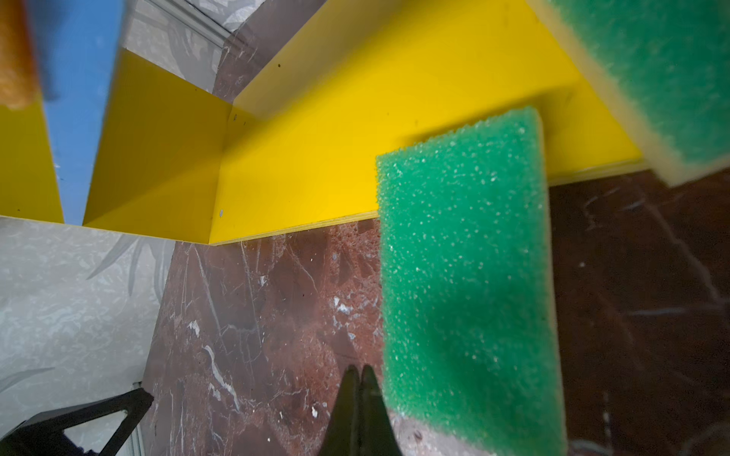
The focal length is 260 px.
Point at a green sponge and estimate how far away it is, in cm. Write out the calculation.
Location: (472, 363)
Opposite edges: (383, 293), (551, 280)
Size in the image = √((551 − 383)² + (293 − 280)²) = 169 px
True size ≈ 6.6 cm
Distance = focal length × true size / size in the image = 260 × 6.6 / 169 = 10.2 cm
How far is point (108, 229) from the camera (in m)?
0.28
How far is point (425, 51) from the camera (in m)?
0.15
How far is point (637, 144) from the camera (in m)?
0.08
